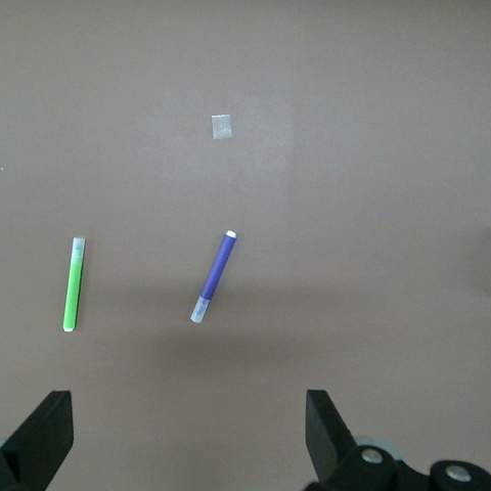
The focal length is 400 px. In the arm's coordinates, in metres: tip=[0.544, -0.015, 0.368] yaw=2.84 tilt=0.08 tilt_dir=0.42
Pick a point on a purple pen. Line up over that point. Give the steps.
Purple pen: pixel (215, 273)
Where the gripper would land: (224, 257)
Offset right in the picture: about -0.012 m
Offset up in the picture: about -0.022 m
Picture right, in the arm's axes = (cos(yaw), sin(yaw)) = (cos(2.84), sin(2.84)) = (-0.955, 0.297)
Picture up, in the arm's axes = (-sin(yaw), cos(yaw)) = (-0.297, -0.955)
Move = offset right * picture right + offset up * picture up = -0.012 * (-0.955, 0.297) + (-0.022) * (-0.297, -0.955) = (0.018, 0.017) m
Goal = tip + move = (0.544, -0.015) + (0.018, 0.017) = (0.562, 0.002) m
Distance to move = sqrt(0.018^2 + 0.017^2) = 0.025 m
Lined up to begin with (within 0.02 m)? 0.025 >= 0.02, so no
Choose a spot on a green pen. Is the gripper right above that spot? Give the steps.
Green pen: pixel (79, 242)
Where the gripper would land: (224, 257)
Offset right in the picture: about -0.196 m
Offset up in the picture: about 0.022 m
Picture right, in the arm's axes = (cos(yaw), sin(yaw)) = (cos(2.84), sin(2.84)) = (-0.955, 0.297)
Picture up, in the arm's axes = (-sin(yaw), cos(yaw)) = (-0.297, -0.955)
Move = offset right * picture right + offset up * picture up = -0.196 * (-0.955, 0.297) + 0.022 * (-0.297, -0.955) = (0.181, -0.079) m
Goal = tip + move = (0.544, -0.015) + (0.181, -0.079) = (0.725, -0.094) m
Distance to move = sqrt(0.181^2 + (-0.079)^2) = 0.197 m
Lined up (within 0.02 m)? 0.197 >= 0.02, so no
